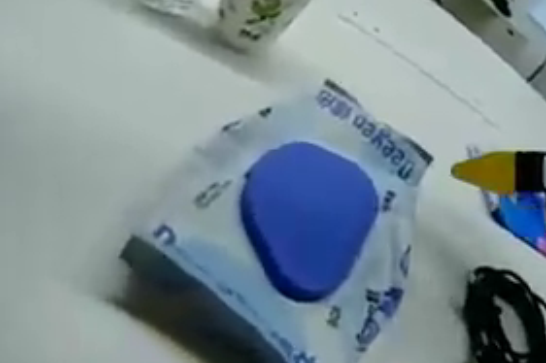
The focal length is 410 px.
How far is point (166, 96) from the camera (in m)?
0.222
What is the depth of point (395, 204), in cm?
26.2
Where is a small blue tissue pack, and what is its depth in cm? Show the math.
Location: (276, 233)
Endpoints: (187, 160), (394, 314)
Apparent span = √((394 - 187)² + (314 - 160)²) = 258 px
Physical span ≈ 13.0 cm
Depth = focal length · physical span / apparent span = 410 · 13.0 / 258 = 20.7 cm
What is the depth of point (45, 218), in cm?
14.3
